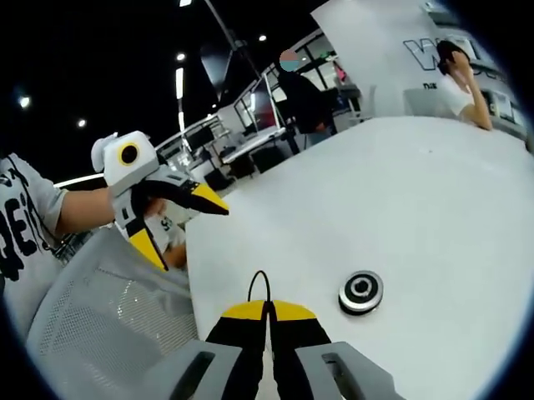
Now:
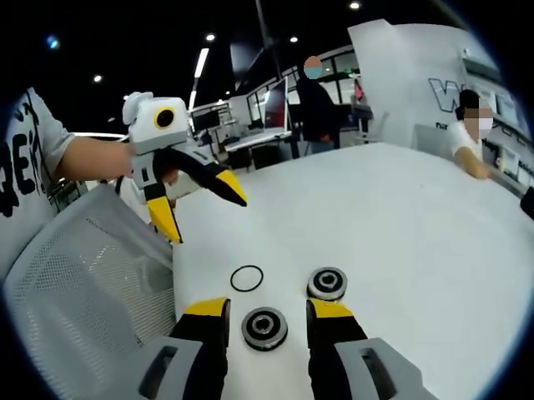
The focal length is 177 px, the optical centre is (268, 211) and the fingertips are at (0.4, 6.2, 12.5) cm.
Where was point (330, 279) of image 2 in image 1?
[364, 286]
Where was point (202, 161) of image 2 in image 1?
[176, 182]
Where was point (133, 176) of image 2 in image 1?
[116, 217]
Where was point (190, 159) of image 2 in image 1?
[166, 184]
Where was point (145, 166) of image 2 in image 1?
[125, 204]
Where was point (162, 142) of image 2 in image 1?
[135, 177]
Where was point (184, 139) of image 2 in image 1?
[156, 168]
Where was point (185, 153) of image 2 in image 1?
[160, 180]
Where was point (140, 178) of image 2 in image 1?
[121, 218]
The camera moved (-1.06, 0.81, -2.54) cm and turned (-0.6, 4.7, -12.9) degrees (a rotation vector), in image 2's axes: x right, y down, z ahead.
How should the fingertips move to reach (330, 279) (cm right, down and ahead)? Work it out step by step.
In image 1: (364, 286)
Lens distortion: too large to triangulate
Estimated depth: about 16.6 cm
Right of the camera: about 6.4 cm
Down from the camera: about 7.1 cm
Offset = (right, down, depth) - fingertips = (6.4, 7.1, 16.6) - (0.4, 6.2, 12.5) = (6.0, 0.9, 4.1) cm
Between the fingers? no
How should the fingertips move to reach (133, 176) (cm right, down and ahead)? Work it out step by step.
In image 1: (116, 217)
Lens distortion: too large to triangulate
Estimated depth: about 15.1 cm
Right of the camera: about -14.9 cm
Down from the camera: about -3.9 cm
Offset = (right, down, depth) - fingertips = (-14.9, -3.9, 15.1) - (0.4, 6.2, 12.5) = (-15.3, -10.1, 2.6) cm
Between the fingers? no
